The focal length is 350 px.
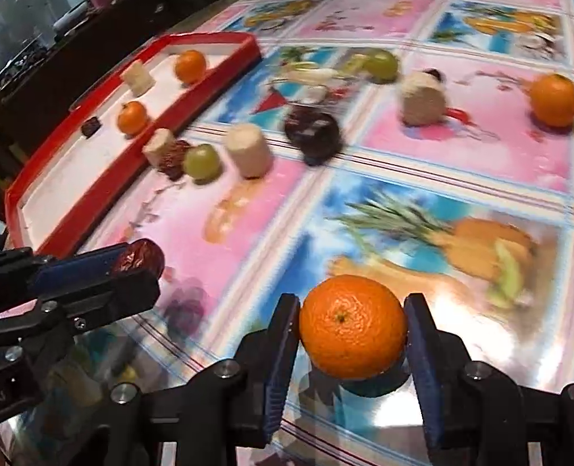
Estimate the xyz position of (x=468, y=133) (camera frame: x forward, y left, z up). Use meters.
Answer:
(0.184, -0.108, 0.060)

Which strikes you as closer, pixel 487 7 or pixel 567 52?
pixel 567 52

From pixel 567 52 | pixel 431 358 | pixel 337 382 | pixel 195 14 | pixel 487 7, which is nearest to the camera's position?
pixel 431 358

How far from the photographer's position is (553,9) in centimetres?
24.1

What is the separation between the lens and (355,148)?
207 mm

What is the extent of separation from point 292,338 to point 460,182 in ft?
0.41

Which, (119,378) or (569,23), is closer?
(119,378)

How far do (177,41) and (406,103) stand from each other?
344 mm

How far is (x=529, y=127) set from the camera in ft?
0.56

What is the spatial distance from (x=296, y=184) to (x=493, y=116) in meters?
0.13

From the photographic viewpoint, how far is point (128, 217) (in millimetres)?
248

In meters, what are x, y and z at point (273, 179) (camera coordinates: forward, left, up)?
(0.216, 0.009, 0.033)

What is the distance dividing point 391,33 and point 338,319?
0.951 feet

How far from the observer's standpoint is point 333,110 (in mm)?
236

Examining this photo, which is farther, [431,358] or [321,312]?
[321,312]

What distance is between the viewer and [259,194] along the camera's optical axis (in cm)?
21.3

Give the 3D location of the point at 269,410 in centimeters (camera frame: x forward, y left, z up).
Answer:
(7.4, 0.5, -4.1)

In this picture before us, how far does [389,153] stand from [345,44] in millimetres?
162

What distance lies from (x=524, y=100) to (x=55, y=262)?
0.29 meters

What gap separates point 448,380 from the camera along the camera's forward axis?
7.2 centimetres

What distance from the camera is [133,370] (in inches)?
6.79

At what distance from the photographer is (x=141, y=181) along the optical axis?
0.27m

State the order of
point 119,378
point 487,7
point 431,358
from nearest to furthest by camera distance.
point 431,358 → point 119,378 → point 487,7
